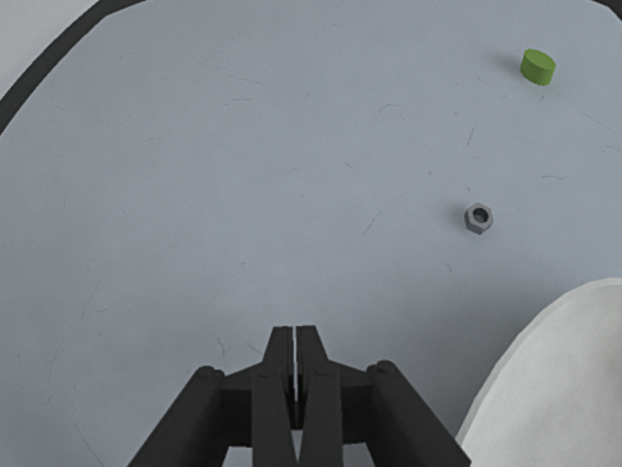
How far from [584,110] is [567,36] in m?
0.13

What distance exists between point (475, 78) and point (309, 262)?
0.18m

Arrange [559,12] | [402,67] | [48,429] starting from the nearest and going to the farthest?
[48,429], [402,67], [559,12]

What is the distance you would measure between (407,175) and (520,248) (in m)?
0.07

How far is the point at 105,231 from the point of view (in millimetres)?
186

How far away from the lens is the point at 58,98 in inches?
12.53

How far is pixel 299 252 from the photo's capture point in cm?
15.7

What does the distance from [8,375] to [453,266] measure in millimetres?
299

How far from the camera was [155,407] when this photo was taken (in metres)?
0.13

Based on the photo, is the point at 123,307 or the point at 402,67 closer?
the point at 123,307

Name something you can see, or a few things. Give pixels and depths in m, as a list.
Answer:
- nut (481, 213): 0.147 m
- cap (537, 67): 0.174 m

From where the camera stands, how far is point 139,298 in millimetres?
159

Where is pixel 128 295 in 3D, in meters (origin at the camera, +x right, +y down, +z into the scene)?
(-0.103, 0.036, 0.161)

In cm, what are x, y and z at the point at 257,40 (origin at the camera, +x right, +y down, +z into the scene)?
(-4.7, -18.0, 26.1)

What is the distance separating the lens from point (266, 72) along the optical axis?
0.761 feet

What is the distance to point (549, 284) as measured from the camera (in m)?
0.13

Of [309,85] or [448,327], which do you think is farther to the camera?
[309,85]

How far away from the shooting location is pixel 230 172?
188mm
